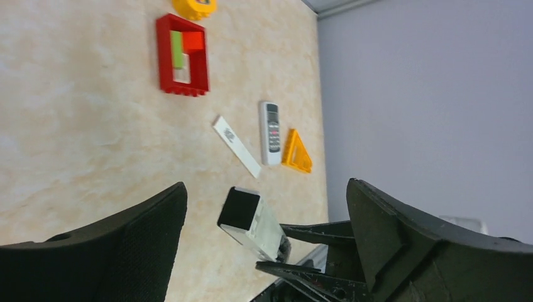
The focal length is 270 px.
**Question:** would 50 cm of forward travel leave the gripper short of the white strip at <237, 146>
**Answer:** No.

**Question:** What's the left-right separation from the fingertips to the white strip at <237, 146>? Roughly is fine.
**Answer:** 6 cm to the left.

